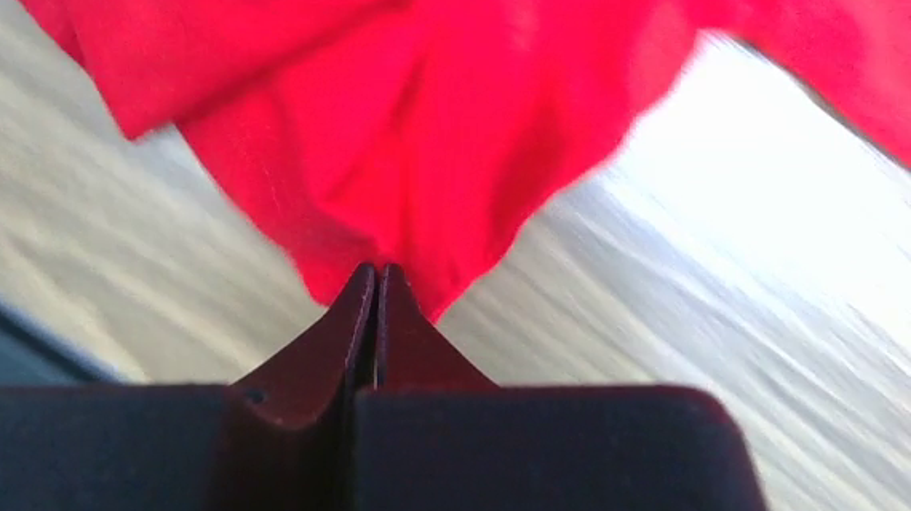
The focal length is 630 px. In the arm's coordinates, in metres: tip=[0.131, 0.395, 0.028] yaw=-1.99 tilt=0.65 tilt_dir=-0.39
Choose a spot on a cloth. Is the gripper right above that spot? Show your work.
Cloth: at (401, 18)
Going straight down, the gripper lands at: (380, 268)
Gap right in the picture ≈ 0.006 m
Gap up in the picture ≈ 0.060 m
Picture right, in the arm's axes = (cos(yaw), sin(yaw)) = (cos(-1.99), sin(-1.99)) = (-0.407, -0.913)
Picture up, in the arm's axes = (-sin(yaw), cos(yaw)) = (0.913, -0.407)
Move = gap right * picture right + gap up * picture up = 0.006 * (-0.407, -0.913) + 0.060 * (0.913, -0.407) = (0.052, -0.030) m
Target = tip + move = (0.131, 0.395) + (0.052, -0.030) = (0.183, 0.365) m
Length of the move = sqrt(0.052^2 + (-0.030)^2) = 0.060 m
Lined up (within 0.02 m)? 0.060 >= 0.02, so no
